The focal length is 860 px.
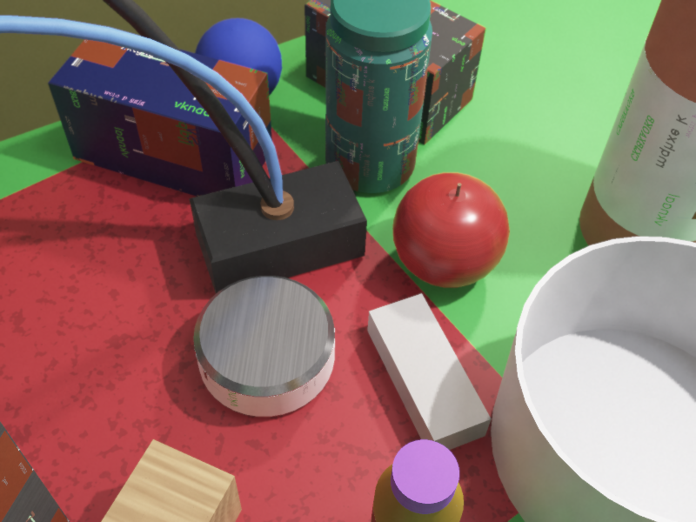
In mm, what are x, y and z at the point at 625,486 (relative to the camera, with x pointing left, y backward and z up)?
(-160, -493, -130)

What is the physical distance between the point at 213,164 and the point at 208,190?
0.031m

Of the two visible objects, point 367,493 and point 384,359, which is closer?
point 367,493

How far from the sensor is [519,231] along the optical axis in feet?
1.994

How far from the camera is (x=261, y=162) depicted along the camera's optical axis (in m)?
0.631

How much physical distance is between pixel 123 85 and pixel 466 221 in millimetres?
248

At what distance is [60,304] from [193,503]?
193mm

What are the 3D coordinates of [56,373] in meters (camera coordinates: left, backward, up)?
(0.181, -0.532, -0.070)

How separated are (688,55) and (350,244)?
0.236 m

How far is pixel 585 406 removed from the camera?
52.3 cm

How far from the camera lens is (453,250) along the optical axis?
52.7 centimetres

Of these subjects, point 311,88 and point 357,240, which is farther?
point 311,88

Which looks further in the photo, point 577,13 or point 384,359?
point 577,13

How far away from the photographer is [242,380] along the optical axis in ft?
1.618

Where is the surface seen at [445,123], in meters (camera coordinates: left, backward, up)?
(-0.076, -0.667, 0.107)

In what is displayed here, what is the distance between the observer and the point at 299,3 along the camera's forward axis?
41.34 inches

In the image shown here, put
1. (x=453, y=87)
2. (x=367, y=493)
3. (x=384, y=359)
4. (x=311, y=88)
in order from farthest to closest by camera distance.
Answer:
(x=311, y=88) → (x=453, y=87) → (x=384, y=359) → (x=367, y=493)

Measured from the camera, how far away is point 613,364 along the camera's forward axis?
0.541 meters

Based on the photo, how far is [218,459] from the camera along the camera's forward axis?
501mm

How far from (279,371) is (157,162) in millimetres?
195

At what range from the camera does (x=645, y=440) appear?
0.511m

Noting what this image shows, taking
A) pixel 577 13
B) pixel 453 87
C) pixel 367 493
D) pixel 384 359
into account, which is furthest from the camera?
pixel 577 13

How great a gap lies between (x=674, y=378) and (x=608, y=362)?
4.1 cm
